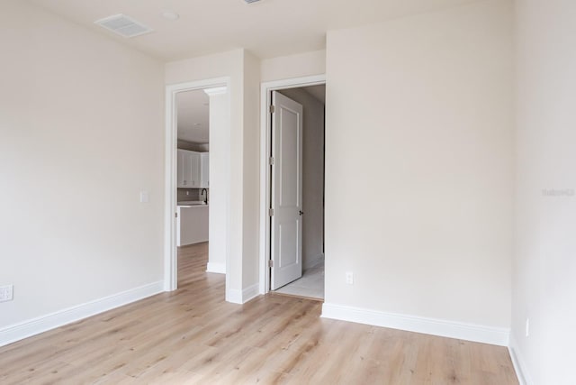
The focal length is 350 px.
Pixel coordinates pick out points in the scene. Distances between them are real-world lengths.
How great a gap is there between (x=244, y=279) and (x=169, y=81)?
2.53m

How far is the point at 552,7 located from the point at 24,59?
3.65 m

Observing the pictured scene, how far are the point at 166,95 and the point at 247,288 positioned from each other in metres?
2.51

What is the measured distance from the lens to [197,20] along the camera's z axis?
10.2 feet

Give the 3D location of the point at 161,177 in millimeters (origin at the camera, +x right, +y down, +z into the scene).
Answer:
(-1534, -186, 4188)

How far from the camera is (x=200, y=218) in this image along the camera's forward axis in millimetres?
8148

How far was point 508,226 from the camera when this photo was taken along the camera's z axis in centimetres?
271

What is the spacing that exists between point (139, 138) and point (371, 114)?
2551 millimetres

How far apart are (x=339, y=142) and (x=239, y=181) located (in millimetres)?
1206

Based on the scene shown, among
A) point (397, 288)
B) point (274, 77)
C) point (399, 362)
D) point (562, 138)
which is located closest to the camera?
point (562, 138)

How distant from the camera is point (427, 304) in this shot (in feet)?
9.71

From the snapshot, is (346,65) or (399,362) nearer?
(399,362)

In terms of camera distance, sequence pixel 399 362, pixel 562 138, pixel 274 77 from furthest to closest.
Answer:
1. pixel 274 77
2. pixel 399 362
3. pixel 562 138

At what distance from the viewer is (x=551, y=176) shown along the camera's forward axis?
68.8 inches

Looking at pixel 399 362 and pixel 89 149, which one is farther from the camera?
pixel 89 149

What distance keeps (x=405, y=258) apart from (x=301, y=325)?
1.11 metres

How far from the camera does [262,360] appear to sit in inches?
98.0

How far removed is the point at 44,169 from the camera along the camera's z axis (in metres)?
2.96

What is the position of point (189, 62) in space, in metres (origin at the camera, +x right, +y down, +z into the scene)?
(-1.17, -1.54, 4.09)

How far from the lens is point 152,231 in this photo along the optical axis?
4078 mm

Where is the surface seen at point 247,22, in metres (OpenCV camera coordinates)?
(-0.37, -1.56, 3.16)

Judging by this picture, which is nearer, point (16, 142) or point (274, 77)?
point (16, 142)

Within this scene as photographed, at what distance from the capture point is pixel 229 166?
3.86 m
